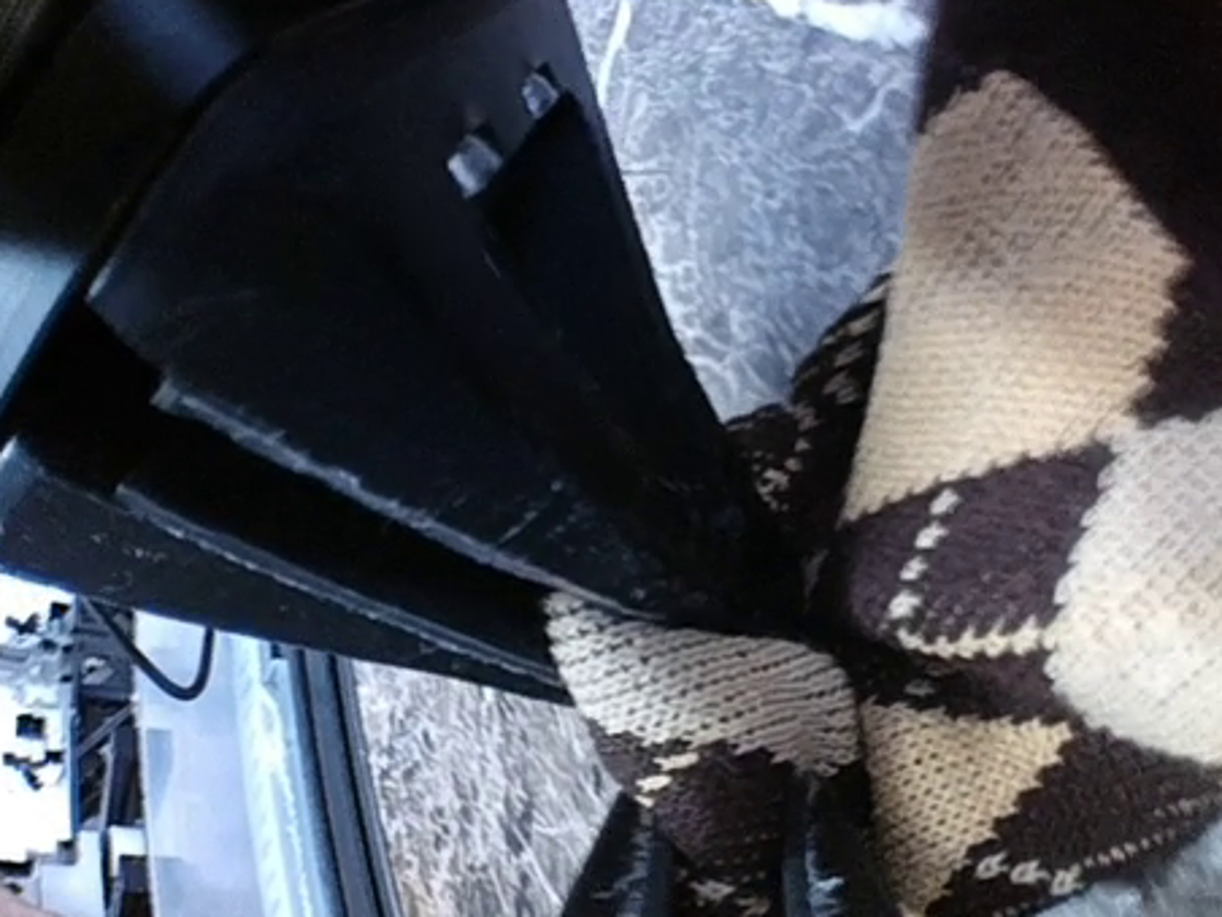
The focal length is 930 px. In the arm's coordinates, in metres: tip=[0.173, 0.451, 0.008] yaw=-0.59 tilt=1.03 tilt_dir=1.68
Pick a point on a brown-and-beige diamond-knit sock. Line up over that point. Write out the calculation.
Brown-and-beige diamond-knit sock: at (1174, 415)
Spot straight below the gripper: (812, 807)
Gap right in the picture ≈ 0.051 m
Gap up in the picture ≈ 0.039 m
Picture right, in the arm's axes = (cos(yaw), sin(yaw)) = (cos(-0.59), sin(-0.59)) = (0.831, -0.556)
Picture up, in the arm's axes = (-sin(yaw), cos(yaw)) = (0.556, 0.831)
Move = gap right × picture right + gap up × picture up = 0.051 × (0.831, -0.556) + 0.039 × (0.556, 0.831) = (0.064, 0.004) m
Target = tip + move = (0.173, 0.451) + (0.064, 0.004) = (0.237, 0.455) m
Length of the move = √(0.064² + 0.004²) = 0.064 m
Lined up before the move (within 0.02 m)? 0.064 ≥ 0.02, so no
